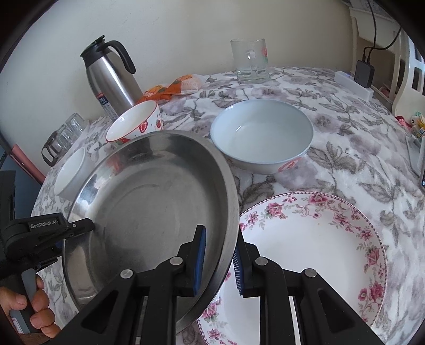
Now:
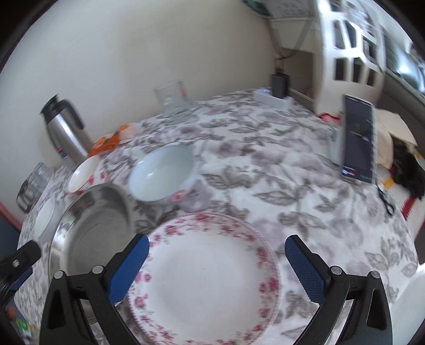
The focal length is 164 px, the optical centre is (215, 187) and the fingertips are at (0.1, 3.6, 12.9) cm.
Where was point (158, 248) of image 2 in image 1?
[249, 233]
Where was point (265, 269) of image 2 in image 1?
[372, 273]
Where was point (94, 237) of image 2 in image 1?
[141, 203]
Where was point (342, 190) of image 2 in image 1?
[420, 201]
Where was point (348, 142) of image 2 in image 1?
out of view
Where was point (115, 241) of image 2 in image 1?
[176, 213]
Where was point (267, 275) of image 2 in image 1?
[372, 281]
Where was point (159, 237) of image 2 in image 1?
[255, 218]
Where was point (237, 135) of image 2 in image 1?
[329, 111]
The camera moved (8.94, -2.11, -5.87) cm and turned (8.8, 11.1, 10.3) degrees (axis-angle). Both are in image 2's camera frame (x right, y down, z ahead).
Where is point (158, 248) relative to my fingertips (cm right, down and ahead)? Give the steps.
Match in image 1: (249, 233)
Lens distortion: too large to triangulate
Depth by eye ≈ 19.9 cm
Right of the camera ≈ -7.7 cm
Down from the camera ≈ 8.2 cm
Offset = (right, down, depth) - fingertips = (-7.7, 8.2, 19.9) - (0.1, 3.6, 12.9) = (-7.8, 4.6, 7.0) cm
Between the fingers? no
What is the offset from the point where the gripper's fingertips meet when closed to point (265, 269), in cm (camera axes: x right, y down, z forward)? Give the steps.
Match in image 1: (372, 273)
Lens distortion: too large to triangulate
Depth by eye ≈ 15.8 cm
Right of the camera ≈ 5.5 cm
Down from the camera ≈ 9.1 cm
Offset = (right, down, depth) - fingertips = (5.5, 9.1, 15.8) - (0.1, 3.6, 12.9) = (5.4, 5.5, 2.9) cm
Between the fingers? no
